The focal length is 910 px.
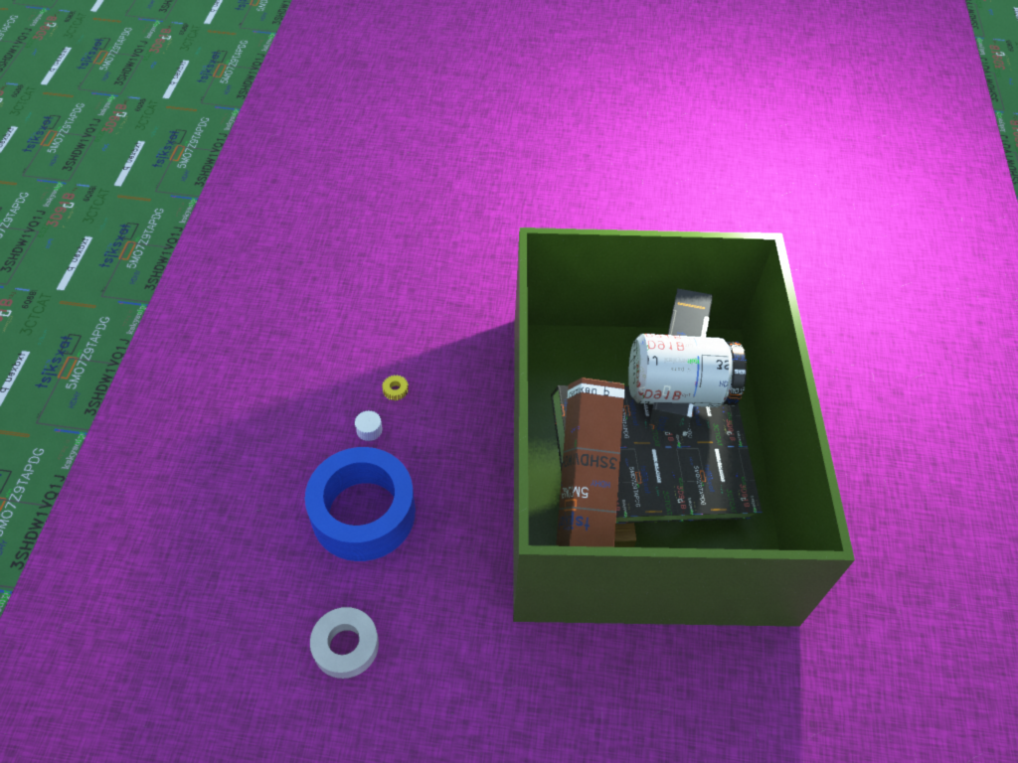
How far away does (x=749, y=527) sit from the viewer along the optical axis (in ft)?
3.32

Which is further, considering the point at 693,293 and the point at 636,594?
the point at 693,293

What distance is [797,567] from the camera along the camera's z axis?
0.83 m

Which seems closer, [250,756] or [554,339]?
[250,756]

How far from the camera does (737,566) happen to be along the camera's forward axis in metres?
0.83

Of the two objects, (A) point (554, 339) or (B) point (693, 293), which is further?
(A) point (554, 339)

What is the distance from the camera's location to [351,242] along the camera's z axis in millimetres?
1245

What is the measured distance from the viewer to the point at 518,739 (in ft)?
2.89

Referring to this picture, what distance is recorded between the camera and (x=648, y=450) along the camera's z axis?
3.180 feet

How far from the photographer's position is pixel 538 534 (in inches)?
39.40

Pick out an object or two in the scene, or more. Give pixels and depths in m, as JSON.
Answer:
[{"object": "gear", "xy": [394, 382], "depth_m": 1.107}, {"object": "cap", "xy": [368, 425], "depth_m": 1.056}]

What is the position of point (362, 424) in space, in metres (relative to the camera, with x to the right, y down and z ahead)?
(-0.170, 0.050, 1.057)

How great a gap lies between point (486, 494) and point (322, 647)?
245 mm

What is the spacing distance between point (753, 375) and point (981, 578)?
333 mm

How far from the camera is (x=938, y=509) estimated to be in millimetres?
1035

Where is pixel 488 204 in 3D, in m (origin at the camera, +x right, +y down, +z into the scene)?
(-0.029, -0.252, 1.294)

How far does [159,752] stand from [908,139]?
1.30 metres

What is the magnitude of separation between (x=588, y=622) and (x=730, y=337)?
42.7 centimetres
